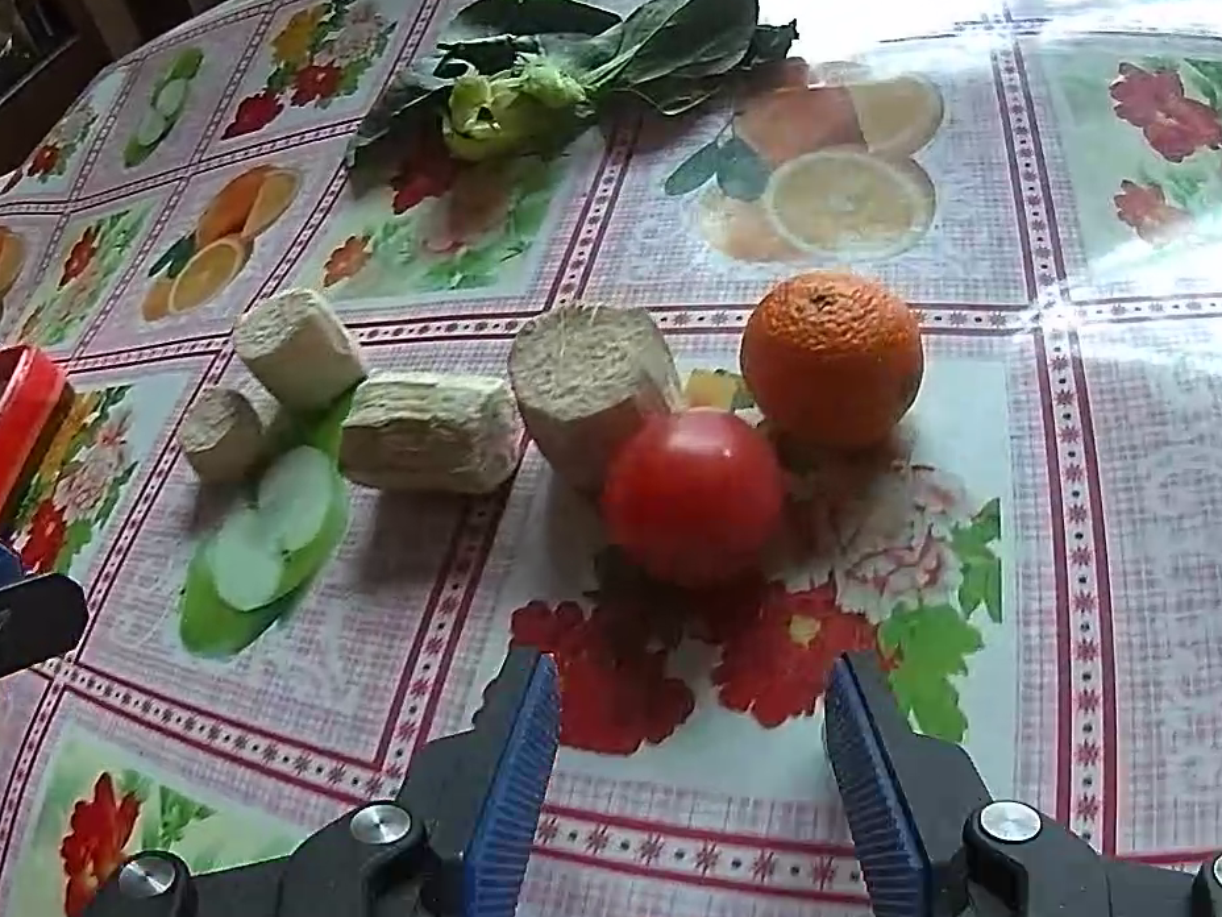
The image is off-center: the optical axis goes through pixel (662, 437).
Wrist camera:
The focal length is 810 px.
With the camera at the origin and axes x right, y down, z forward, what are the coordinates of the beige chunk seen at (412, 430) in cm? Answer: -5.7, -0.6, 16.2
